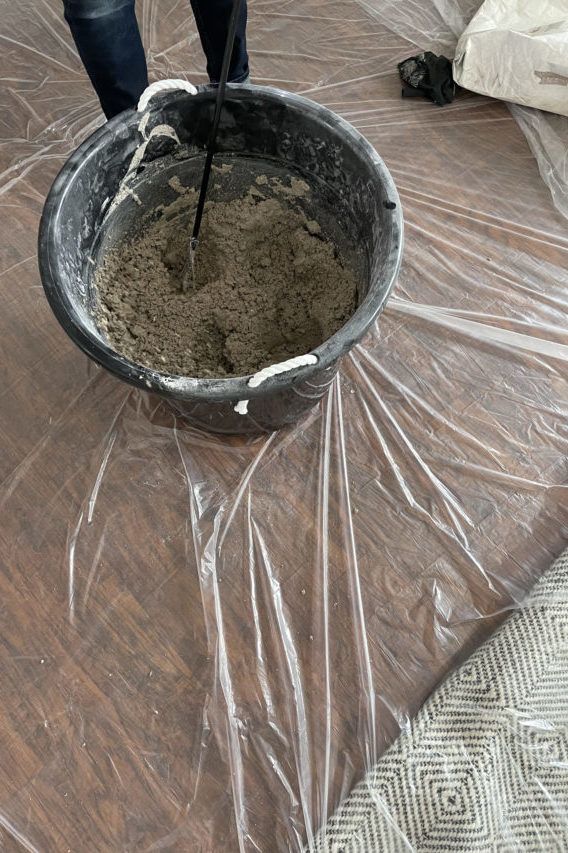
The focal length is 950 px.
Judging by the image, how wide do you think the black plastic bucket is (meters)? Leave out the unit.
0.55
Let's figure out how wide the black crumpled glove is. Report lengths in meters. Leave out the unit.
0.13
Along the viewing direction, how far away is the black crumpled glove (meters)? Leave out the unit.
1.96
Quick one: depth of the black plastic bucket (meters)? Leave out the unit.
1.54
